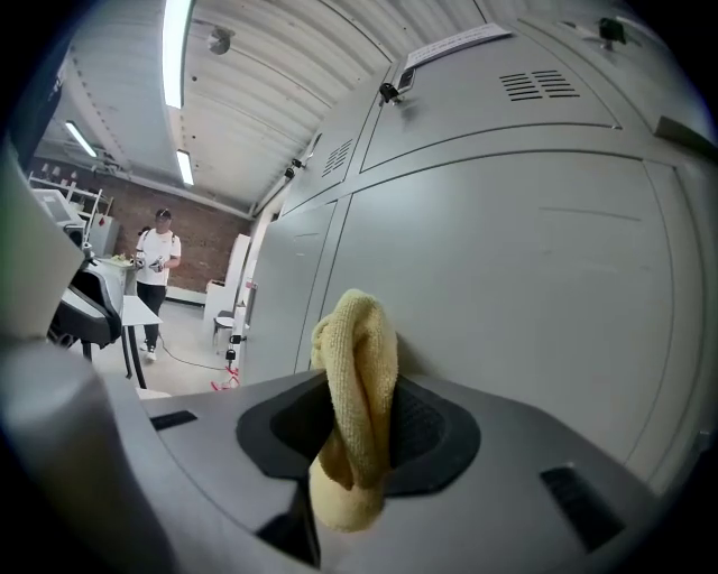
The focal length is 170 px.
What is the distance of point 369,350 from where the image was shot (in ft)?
0.273

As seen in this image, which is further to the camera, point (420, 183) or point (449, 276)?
point (420, 183)

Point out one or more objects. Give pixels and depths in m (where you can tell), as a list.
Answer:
- grey locker door [527, 304]
- yellow cloth [357, 382]: 0.076 m

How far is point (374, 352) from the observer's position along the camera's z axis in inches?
3.24

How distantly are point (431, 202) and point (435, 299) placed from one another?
0.074 meters

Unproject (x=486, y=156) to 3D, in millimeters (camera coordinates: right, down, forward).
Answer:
(90, -93, 89)

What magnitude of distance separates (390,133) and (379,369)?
0.250m

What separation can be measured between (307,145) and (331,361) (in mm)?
2613

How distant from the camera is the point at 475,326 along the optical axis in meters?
0.081

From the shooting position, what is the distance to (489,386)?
2.68 inches

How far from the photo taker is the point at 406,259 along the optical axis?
12.2 centimetres

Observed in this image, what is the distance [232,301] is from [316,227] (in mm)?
4179

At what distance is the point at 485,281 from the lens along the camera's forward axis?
0.082 meters

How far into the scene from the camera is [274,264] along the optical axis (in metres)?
0.303

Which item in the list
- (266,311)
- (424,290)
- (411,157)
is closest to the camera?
(424,290)

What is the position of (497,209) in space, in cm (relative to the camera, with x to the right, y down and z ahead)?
(8.3, -4.6, 8.2)

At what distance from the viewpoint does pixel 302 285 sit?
0.223 metres

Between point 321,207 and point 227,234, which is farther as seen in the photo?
point 227,234
